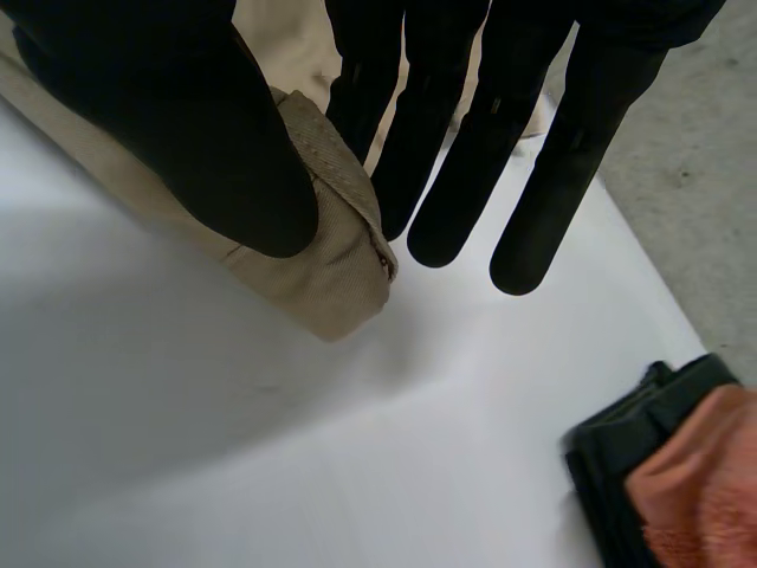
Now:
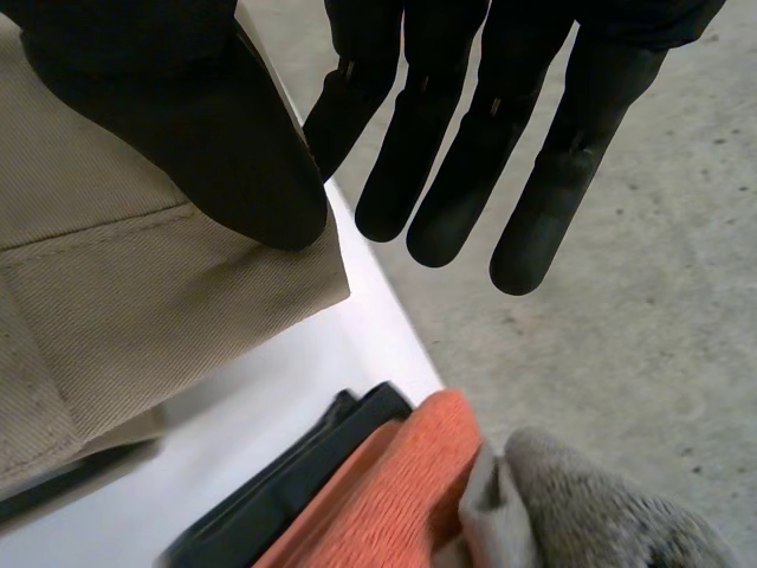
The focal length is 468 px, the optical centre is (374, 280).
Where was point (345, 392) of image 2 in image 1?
[659, 363]
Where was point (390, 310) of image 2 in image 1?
[672, 306]
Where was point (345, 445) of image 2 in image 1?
[693, 393]
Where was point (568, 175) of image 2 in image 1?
on the gripper
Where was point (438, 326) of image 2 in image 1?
[729, 326]
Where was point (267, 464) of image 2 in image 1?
[610, 403]
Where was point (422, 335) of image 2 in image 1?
[708, 336]
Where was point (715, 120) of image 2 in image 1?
out of view
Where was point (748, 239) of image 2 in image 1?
out of view
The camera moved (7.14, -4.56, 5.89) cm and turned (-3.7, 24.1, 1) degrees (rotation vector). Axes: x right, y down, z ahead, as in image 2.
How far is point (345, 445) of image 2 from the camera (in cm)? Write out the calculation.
Match in image 1: (693, 393)
Lens distortion: small
Corrected for the turn = (693, 393) rotated by (3.7, -24.1, -1) degrees = (457, 343)
Disparity in x = 457 − 345 = 112 px
Pixels from centre = 457 − 374 = 83 px
Depth = (focal length × move right − pixels from centre × move ahead) / disparity = (468 × 7.14 − 83 × 5.89) / 112 = (3341.52 − 488.87) / 112 = 2852.65 / 112 = 25.5 cm
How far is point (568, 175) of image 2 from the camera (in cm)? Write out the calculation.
Match in image 1: it moves with the camera, so can't triangulate
Estimated depth ≈ 11.7 cm
